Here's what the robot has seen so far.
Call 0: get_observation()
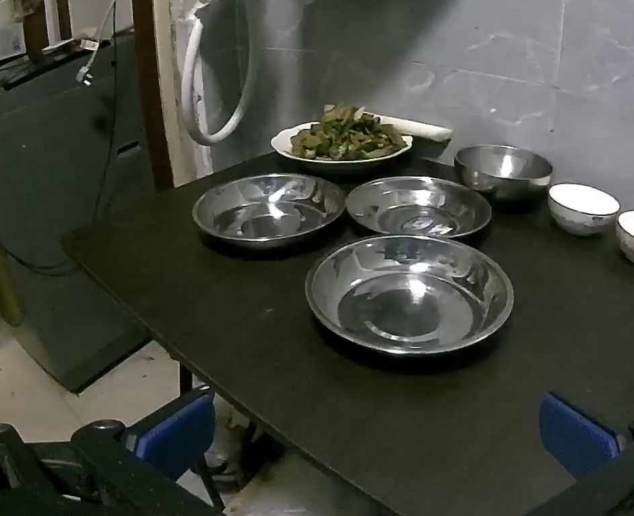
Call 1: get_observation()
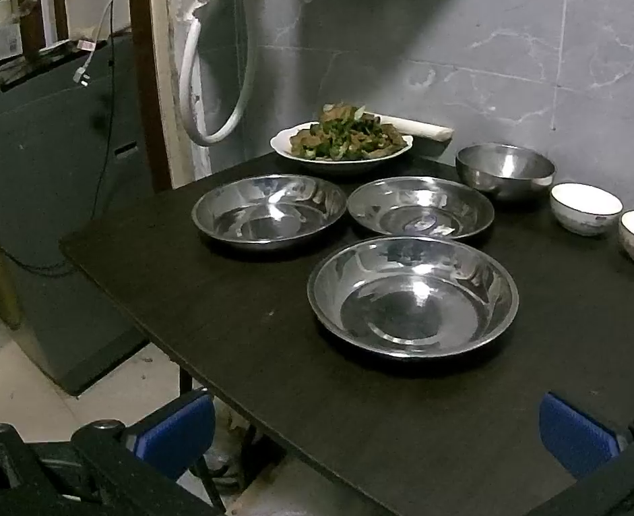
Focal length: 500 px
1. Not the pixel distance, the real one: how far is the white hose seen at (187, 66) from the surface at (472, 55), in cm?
about 42.4 centimeters
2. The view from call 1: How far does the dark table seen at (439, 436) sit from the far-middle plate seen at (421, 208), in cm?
about 33.2 centimeters
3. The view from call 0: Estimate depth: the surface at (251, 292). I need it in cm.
about 40.3 centimeters
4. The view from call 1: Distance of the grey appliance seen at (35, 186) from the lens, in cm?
about 105.2 centimeters
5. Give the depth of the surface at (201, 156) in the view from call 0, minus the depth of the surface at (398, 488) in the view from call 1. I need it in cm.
70.9 centimeters
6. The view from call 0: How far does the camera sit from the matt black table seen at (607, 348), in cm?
about 31.9 centimeters
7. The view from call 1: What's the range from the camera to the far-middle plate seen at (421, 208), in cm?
about 54.9 centimeters
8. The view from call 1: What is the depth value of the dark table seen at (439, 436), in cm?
about 26.0 centimeters
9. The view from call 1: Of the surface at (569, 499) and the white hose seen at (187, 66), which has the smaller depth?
the surface at (569, 499)
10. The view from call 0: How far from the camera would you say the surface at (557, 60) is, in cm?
about 53.6 centimeters
